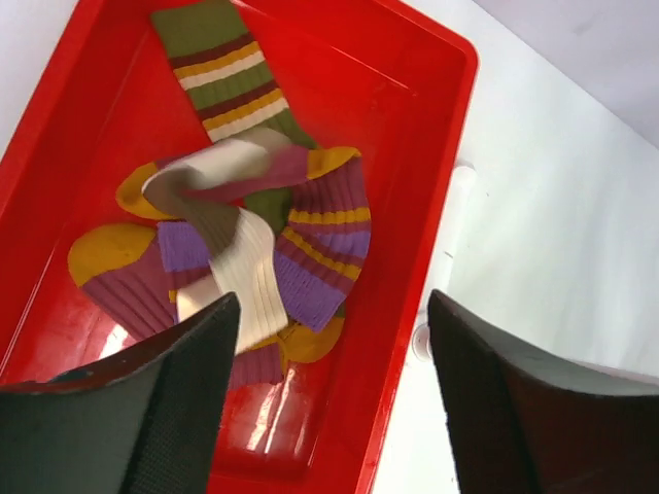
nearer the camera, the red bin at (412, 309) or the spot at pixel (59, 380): The spot at pixel (59, 380).
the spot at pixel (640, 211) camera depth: 528 mm.
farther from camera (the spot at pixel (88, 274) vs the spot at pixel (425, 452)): The spot at pixel (425, 452).
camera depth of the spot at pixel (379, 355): 325 mm.
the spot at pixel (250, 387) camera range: 345 mm.
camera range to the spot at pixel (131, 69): 332 mm.
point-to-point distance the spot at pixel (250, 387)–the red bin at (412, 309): 153 mm.
